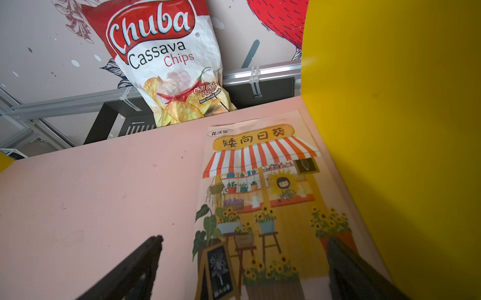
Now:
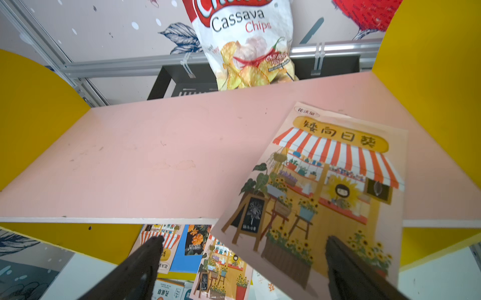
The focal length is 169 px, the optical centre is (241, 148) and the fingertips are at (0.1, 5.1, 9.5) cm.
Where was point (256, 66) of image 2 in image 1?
[182, 100]
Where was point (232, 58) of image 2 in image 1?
[156, 94]
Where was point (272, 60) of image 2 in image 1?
[201, 91]
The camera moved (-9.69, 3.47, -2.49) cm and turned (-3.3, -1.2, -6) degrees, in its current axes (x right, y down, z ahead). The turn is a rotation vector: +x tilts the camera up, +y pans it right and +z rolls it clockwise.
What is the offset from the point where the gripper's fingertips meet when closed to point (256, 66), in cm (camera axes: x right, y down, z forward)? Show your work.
Match in image 1: (182, 100)
Lens distortion: small
With the camera's turn undone = (182, 100) rotated by (3.3, 1.2, 6) degrees = (191, 84)
Disparity in x = 191 - 256 = -65 px
Pixels from centre = 191 - 241 = -50 px
Depth = (focal length * move right - pixels from centre * move ahead) / disparity = (169 * (-9.69) - (-50) * (-2.49)) / (-65) = (-1637.61 - 124.5) / (-65) = -1762.11 / (-65) = 27.1 cm
Right of the camera ≈ 2.4 cm
Down from the camera ≈ -12.3 cm
From the fingertips = (right, down, depth) - fingertips = (2.4, -12.3, 27.1) - (0.1, 5.1, 9.5) = (2.3, -17.4, 17.6) cm
Is that point where the fingertips would close? no
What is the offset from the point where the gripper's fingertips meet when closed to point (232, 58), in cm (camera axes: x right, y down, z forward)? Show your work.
Match in image 1: (156, 94)
Lens distortion: small
With the camera's turn undone = (156, 94) rotated by (3.3, 1.2, 6) degrees = (165, 75)
Disparity in x = 165 - 232 = -67 px
Pixels from centre = 165 - 241 = -76 px
Depth = (focal length * move right - pixels from centre * move ahead) / disparity = (169 * (-9.69) - (-76) * (-2.49)) / (-67) = (-1637.61 - 189.24) / (-67) = -1826.85 / (-67) = 27.3 cm
Right of the camera ≈ -1.4 cm
Down from the camera ≈ -13.6 cm
From the fingertips = (right, down, depth) - fingertips = (-1.4, -13.6, 27.3) - (0.1, 5.1, 9.5) = (-1.5, -18.7, 17.8) cm
Is that point where the fingertips would close? no
